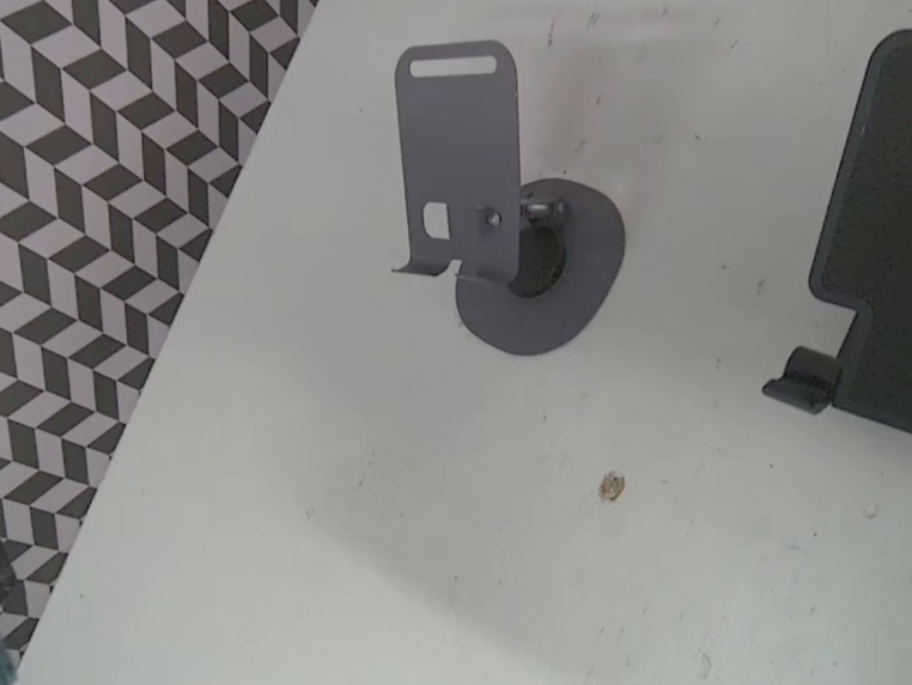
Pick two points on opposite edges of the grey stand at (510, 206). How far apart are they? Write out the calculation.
True size: about 12.7 cm
Endpoints: (507, 50), (513, 353)
Size in the image = sqrt((513 - 507)^2 + (353 - 50)^2) = 303 px
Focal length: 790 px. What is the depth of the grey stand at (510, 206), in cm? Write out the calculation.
Depth = focal length * true size / size in the image = 790 * 12.7 / 303 = 33.1 cm
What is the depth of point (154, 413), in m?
0.50
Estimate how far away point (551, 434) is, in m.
0.35
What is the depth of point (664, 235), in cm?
34.4
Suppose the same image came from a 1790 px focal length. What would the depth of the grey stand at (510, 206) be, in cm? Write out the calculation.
Depth = focal length * true size / size in the image = 1790 * 12.7 / 303 = 75.0 cm
